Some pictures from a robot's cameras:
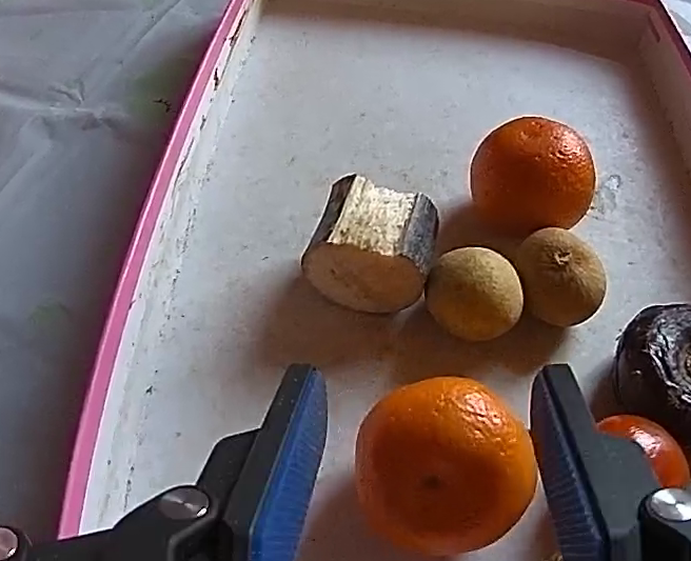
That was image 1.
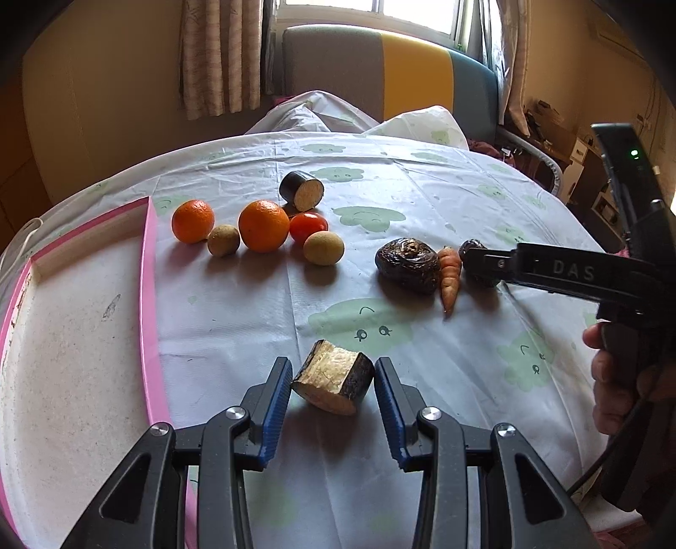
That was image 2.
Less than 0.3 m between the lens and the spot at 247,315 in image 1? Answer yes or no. Yes.
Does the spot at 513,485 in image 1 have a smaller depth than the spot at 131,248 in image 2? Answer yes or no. Yes.
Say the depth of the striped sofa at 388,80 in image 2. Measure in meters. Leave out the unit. 0.777
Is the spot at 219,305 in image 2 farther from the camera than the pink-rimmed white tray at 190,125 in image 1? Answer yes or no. No.
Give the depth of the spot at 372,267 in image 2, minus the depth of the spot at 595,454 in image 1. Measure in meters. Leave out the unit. 0.106
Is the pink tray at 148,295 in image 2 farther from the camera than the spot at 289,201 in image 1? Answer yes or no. No.
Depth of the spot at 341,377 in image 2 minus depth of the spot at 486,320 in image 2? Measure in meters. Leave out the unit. -0.062
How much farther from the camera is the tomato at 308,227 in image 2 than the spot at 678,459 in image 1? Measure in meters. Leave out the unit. 0.054
